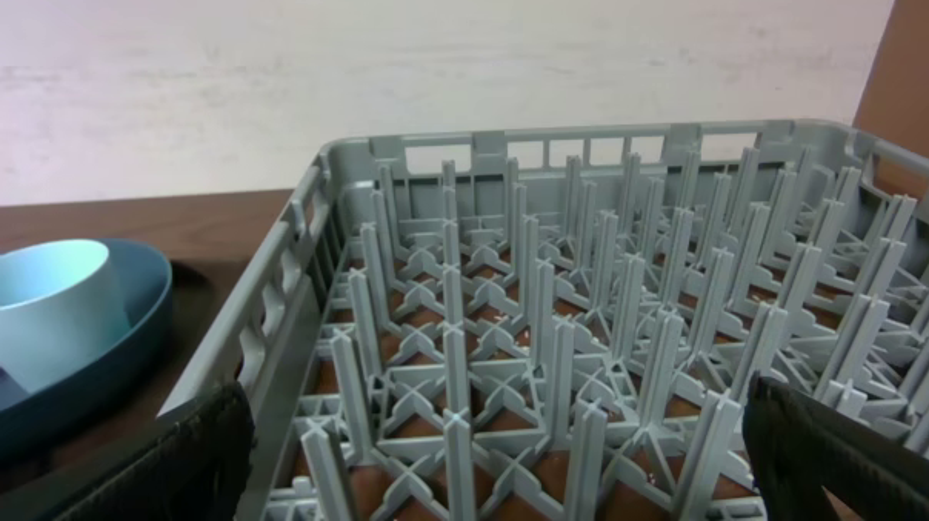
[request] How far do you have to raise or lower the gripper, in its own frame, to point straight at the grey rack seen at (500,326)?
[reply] 0.126 metres down
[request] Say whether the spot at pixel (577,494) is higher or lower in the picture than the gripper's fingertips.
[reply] lower
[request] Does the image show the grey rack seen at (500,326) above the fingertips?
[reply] yes
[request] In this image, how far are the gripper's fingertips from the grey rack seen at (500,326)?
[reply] approximately 0.253 metres
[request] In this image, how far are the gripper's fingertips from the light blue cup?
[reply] approximately 0.297 metres
